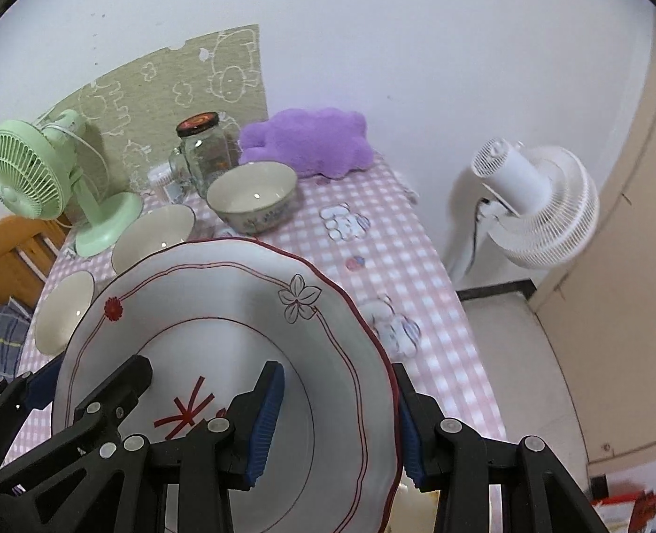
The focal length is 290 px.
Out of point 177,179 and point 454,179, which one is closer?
point 177,179

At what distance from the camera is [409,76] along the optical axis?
448 millimetres

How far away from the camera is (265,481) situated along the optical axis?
0.324ft

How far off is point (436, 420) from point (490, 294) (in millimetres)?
1268

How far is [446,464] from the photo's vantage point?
0.059m

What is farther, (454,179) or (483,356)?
(483,356)

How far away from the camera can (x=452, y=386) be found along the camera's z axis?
0.829 feet

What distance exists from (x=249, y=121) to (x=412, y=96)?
0.313m

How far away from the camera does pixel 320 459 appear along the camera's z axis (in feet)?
0.302

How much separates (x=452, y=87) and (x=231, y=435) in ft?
2.095

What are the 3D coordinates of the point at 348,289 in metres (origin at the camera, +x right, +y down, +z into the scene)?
(0.023, 0.027, 0.334)

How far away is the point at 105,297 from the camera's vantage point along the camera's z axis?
122mm

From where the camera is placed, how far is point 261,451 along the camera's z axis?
71 millimetres

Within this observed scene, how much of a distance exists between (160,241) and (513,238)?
24.64 inches

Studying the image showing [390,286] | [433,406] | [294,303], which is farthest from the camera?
[390,286]

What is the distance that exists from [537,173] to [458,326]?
38.7 cm

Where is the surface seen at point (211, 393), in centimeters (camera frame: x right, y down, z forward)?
(-5.8, 6.1, 12.3)

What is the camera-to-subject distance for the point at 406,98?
0.484m

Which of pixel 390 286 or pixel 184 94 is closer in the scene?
pixel 390 286

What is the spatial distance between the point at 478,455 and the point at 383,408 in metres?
0.037

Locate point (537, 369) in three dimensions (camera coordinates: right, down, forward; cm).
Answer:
(88.2, 40.6, 91.8)

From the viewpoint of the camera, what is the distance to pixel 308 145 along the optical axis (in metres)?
0.440

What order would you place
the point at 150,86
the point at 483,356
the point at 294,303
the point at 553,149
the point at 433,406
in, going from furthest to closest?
the point at 483,356, the point at 553,149, the point at 150,86, the point at 294,303, the point at 433,406
